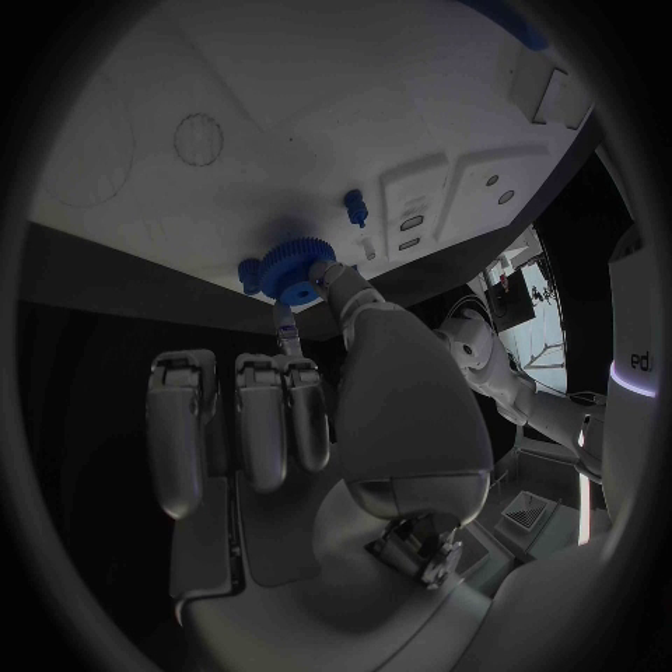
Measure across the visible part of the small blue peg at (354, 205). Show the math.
Real span: about 2.2 cm
Edges: (350, 191), (362, 227)
Span in the image = sqrt((362 - 350)^2 + (227 - 191)^2) = 38 px
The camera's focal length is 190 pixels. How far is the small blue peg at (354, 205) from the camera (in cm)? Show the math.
Distance from the camera = focal length * real span / span in the image = 190 * 2.2 / 38 = 11.0 cm
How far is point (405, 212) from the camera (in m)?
0.14
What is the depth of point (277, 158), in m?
0.08
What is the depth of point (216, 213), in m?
0.09
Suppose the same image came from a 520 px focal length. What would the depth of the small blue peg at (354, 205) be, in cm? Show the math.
Distance from the camera = focal length * real span / span in the image = 520 * 2.2 / 38 = 30.1 cm
